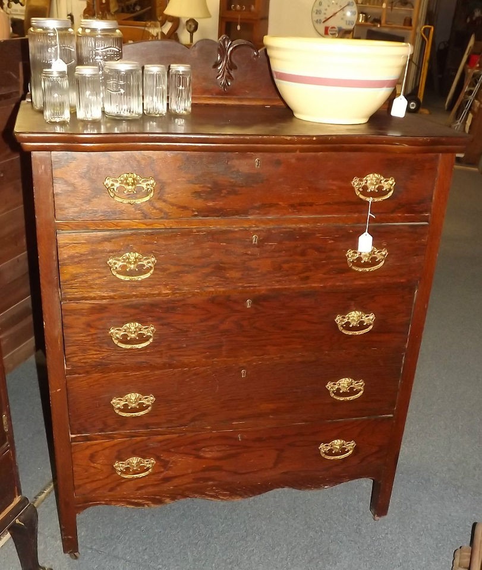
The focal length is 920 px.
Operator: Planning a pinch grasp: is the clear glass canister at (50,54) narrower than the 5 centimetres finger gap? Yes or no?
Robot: No.
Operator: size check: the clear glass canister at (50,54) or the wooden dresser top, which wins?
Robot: In real life, the wooden dresser top.
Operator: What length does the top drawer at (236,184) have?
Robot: around 75 centimetres
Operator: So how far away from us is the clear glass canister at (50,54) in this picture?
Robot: 189 centimetres from the camera.
